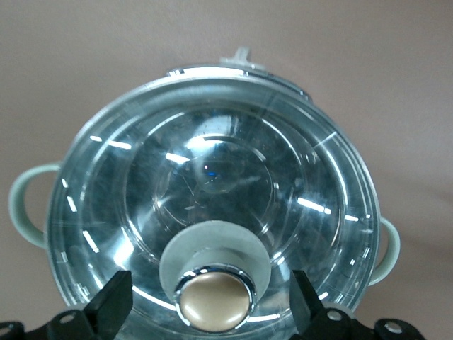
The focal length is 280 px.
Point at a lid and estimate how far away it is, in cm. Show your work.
Pixel: (227, 143)
Edges: (51, 201), (376, 201)
Span in pixels = 376 − 51 = 325 px
Real span ≈ 23.7 cm
Distance from the camera = focal length × real span / span in pixels = 280 × 23.7 / 325 = 20.4 cm
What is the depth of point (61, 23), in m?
0.28
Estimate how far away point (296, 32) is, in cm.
29.2
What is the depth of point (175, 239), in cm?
16.6
